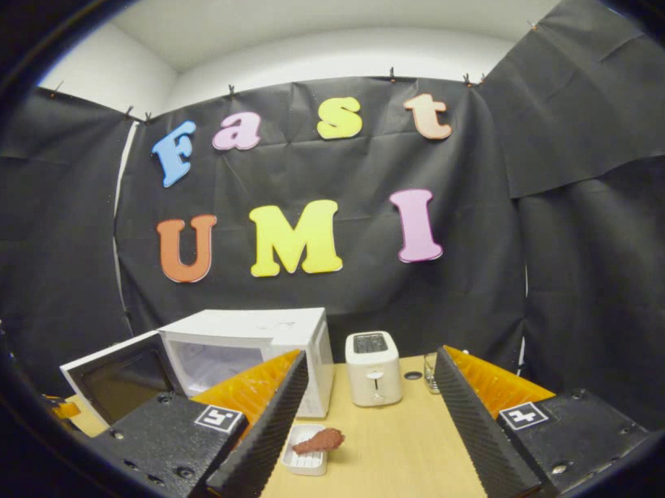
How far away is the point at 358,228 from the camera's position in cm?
94.5

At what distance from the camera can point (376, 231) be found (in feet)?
3.047

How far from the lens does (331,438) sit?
1.051 feet

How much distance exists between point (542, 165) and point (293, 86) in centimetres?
112.7

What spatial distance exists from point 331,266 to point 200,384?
0.635 metres

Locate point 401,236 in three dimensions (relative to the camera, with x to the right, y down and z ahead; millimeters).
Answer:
(249, -50, 908)

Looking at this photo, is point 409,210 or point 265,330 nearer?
point 265,330

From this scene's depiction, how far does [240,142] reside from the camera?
99.6cm

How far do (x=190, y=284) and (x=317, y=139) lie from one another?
2.812 ft

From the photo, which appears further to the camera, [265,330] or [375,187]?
[375,187]

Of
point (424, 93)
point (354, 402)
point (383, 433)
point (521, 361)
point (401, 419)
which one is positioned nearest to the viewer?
point (383, 433)

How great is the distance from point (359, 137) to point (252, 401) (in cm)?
107.3

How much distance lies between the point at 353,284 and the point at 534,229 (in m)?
0.731

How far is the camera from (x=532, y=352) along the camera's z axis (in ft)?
2.433

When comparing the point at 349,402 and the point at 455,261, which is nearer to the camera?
the point at 349,402

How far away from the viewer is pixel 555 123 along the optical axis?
20.51 inches

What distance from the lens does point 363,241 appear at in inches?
36.85

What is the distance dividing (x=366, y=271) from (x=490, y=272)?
1.607 ft

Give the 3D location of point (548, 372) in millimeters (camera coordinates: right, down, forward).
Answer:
(801, 541, 615)

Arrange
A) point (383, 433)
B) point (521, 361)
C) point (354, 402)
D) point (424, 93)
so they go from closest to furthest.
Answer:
point (383, 433)
point (354, 402)
point (521, 361)
point (424, 93)

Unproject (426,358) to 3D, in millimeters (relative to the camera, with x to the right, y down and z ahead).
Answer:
(257, 349, 631)

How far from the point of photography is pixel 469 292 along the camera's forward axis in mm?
889

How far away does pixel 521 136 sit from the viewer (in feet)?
2.383
